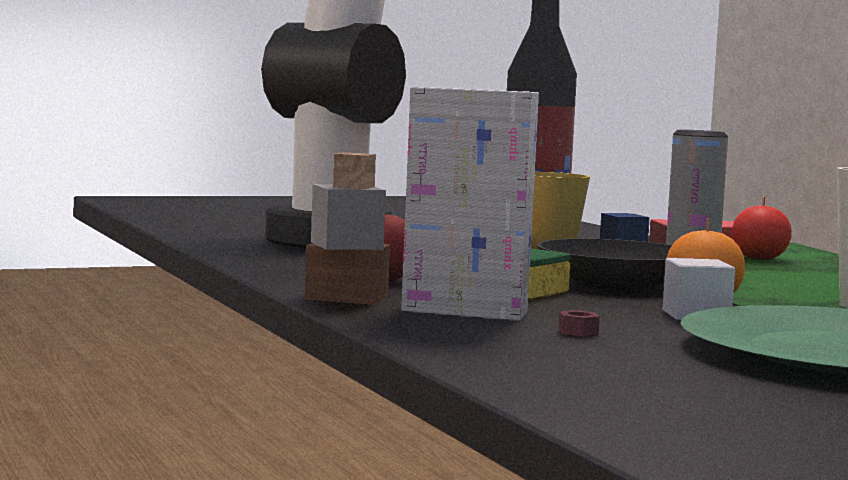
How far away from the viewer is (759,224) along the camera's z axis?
4.431 ft

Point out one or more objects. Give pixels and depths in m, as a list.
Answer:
- nut (579, 323): 0.913 m
- block (347, 275): 1.009 m

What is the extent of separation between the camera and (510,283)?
961mm

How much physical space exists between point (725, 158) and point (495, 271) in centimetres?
40.9

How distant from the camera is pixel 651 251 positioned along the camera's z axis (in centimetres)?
122.1

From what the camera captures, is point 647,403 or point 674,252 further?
point 674,252

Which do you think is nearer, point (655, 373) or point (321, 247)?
point (655, 373)

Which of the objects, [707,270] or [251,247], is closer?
[707,270]

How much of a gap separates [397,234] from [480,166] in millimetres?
165

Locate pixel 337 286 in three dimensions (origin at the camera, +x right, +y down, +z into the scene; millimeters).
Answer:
(-66, 36, 1012)

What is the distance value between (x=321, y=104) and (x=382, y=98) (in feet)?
0.208

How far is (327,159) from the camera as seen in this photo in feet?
4.370

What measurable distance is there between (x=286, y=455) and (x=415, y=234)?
1.978 m

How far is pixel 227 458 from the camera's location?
283.1 cm

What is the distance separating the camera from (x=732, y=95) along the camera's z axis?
627.9cm

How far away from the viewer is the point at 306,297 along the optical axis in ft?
3.340

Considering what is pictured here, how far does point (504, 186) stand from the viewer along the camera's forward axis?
955 mm

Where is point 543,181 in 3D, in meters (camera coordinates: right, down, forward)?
(0.121, -0.059, 1.329)
